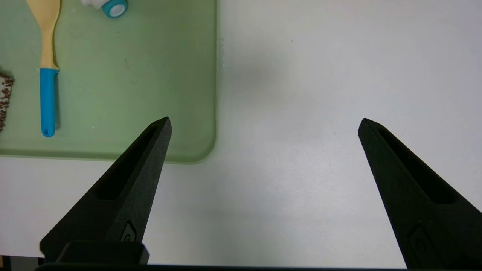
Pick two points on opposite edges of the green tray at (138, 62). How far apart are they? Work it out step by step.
Physical span ≈ 24.2 cm
Opposite edges: (15, 81), (216, 81)
Span in the image = 216 - 15 = 201 px
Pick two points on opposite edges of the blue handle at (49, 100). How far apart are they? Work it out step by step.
Physical span ≈ 7.7 cm
Opposite edges: (49, 68), (49, 137)
Span in the image = 137 - 68 = 69 px
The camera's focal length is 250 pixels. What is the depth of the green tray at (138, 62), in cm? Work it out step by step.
Distance = focal length × physical span / span in the image = 250 × 24.2 / 201 = 30.1 cm
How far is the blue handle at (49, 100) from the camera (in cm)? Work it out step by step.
Distance = focal length × physical span / span in the image = 250 × 7.7 / 69 = 27.9 cm
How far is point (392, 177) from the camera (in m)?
0.088
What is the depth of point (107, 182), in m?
0.079
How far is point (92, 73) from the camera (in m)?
0.282
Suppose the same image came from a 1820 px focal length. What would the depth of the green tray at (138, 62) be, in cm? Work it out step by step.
Distance = focal length × physical span / span in the image = 1820 × 24.2 / 201 = 219.1 cm
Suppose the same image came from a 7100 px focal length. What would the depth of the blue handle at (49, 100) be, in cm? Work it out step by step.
Distance = focal length × physical span / span in the image = 7100 × 7.7 / 69 = 792.3 cm
